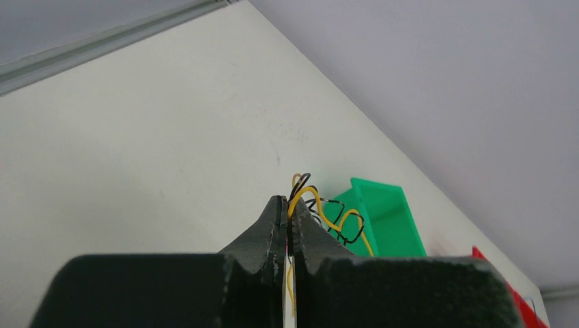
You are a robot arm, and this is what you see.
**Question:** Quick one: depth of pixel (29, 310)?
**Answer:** The depth is 22.7cm.

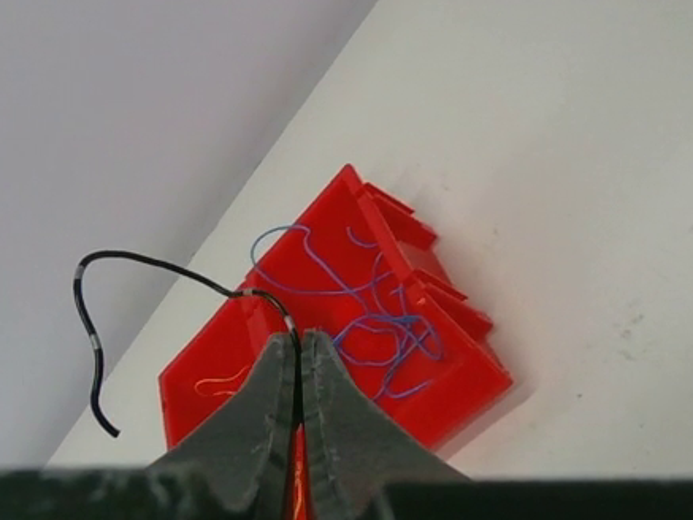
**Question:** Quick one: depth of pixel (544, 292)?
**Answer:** The depth is 41.2cm.

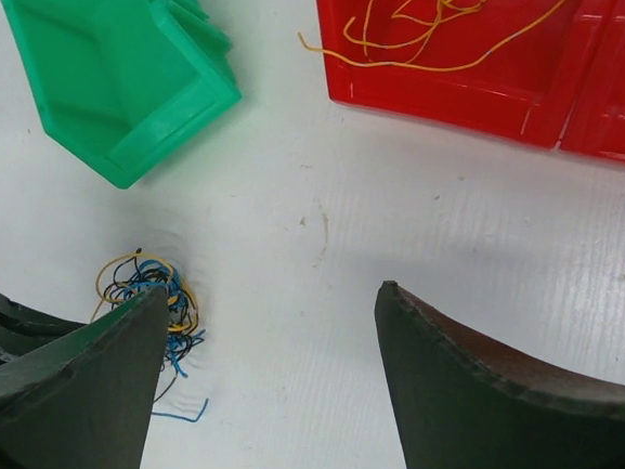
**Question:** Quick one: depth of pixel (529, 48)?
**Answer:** The depth is 25.3cm.

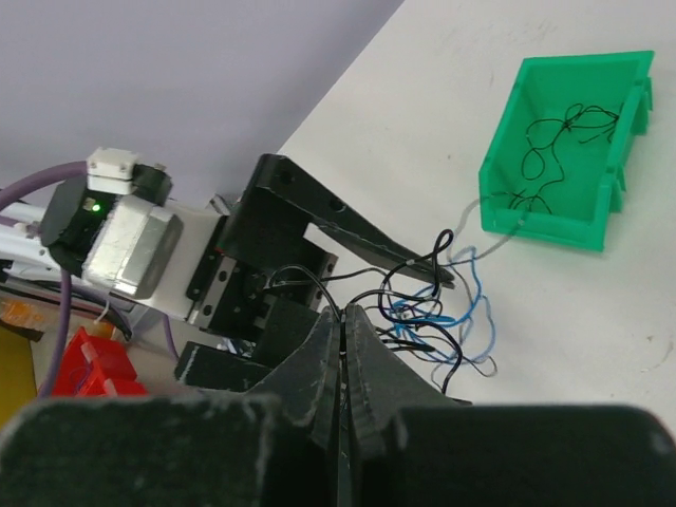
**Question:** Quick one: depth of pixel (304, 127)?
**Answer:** The depth is 77.4cm.

